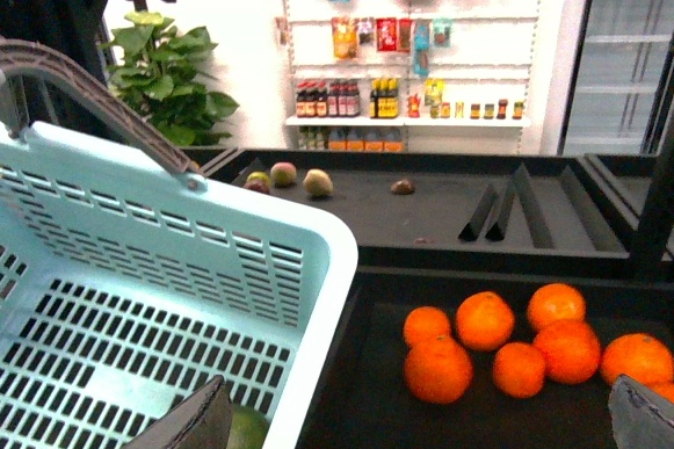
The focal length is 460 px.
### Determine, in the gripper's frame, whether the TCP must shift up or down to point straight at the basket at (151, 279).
It's down.

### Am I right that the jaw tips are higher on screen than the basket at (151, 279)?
No.

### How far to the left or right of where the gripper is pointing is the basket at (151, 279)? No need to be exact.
It comes to 23 cm to the left.

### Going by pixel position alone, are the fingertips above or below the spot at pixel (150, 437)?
The fingertips appear above the spot at pixel (150, 437) in the picture.

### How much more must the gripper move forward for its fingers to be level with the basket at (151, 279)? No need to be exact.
32 cm.

